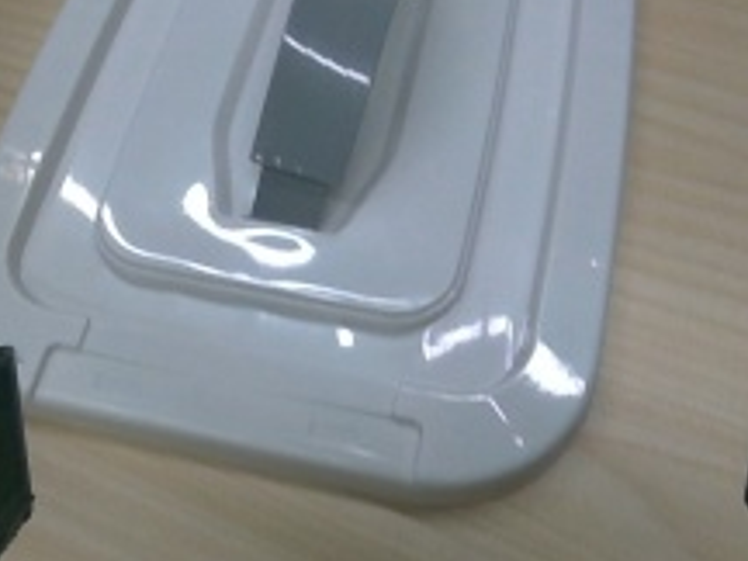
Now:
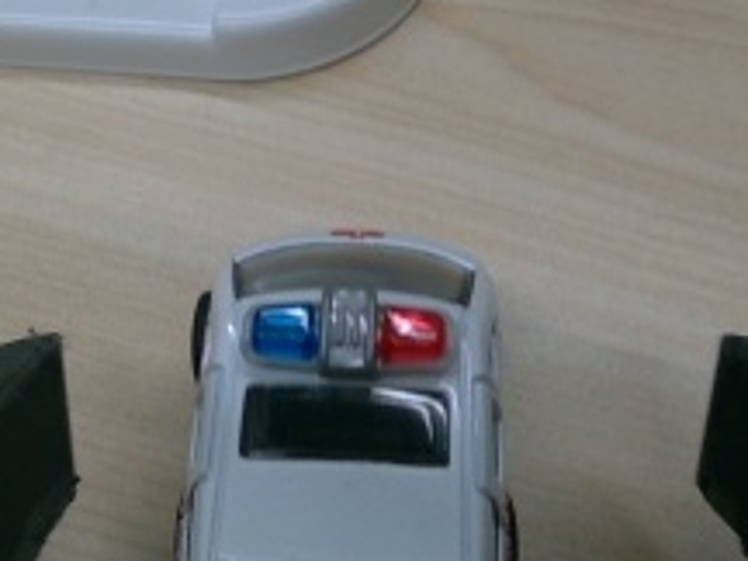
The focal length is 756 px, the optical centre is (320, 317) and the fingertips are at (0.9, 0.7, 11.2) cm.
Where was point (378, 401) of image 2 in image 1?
out of view
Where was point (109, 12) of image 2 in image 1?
[325, 444]
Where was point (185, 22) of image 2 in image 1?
[389, 462]
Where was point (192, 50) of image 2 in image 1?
[392, 485]
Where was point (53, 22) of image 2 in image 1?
[279, 448]
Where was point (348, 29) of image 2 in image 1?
[520, 478]
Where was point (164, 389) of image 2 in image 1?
out of view
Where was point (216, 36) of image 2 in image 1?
[415, 482]
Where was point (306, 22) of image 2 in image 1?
[487, 481]
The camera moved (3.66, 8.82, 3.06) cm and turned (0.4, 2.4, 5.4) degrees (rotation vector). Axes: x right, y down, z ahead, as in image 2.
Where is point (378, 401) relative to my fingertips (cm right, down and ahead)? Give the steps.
Match in image 1: out of view, so can't triangulate
Estimated depth ≈ 9.6 cm
Right of the camera = (x − centre x) × depth ÷ focal length = (378 − 320) × 9.6 ÷ 756 = 0.7 cm
Down from the camera = (y − centre y) × depth ÷ focal length = (401 − 317) × 9.6 ÷ 756 = 1.1 cm
Offset = (right, down, depth) − fingertips = (0.7, 1.1, 9.6) − (0.9, 0.7, 11.2) = (-0.2, 0.4, -1.6) cm
Would closing now pinch that exact spot? yes
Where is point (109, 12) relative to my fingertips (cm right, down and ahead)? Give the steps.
Match in image 1: (325, 444)
Lens distortion: small
Corrected for the turn = (325, 444) rotated by (-0.4, -2.4, -5.4) degrees = (306, 450)
Disparity in y = 450 − 12 = 438 px
Pixels from centre = 450 − 317 = 133 px
Depth = (focal length × move down − pixels from centre × move ahead) ÷ disparity = (756 × 8.82 − 133 × 3.06) ÷ 438 = (6667.92 − 406.98) ÷ 438 = 6260.94 ÷ 438 = 14.3 cm
Right of the camera = (x − centre x) × depth ÷ focal length = (109 − 320) × 14.3 ÷ 756 = -4.0 cm
Down from the camera = (y − centre y) × depth ÷ focal length = (12 − 317) × 14.3 ÷ 756 = -5.8 cm
Offset = (right, down, depth) − fingertips = (-4.0, -5.8, 14.3) − (0.9, 0.7, 11.2) = (-4.9, -6.5, 3.1) cm
Would closing now pinch that exact spot? no
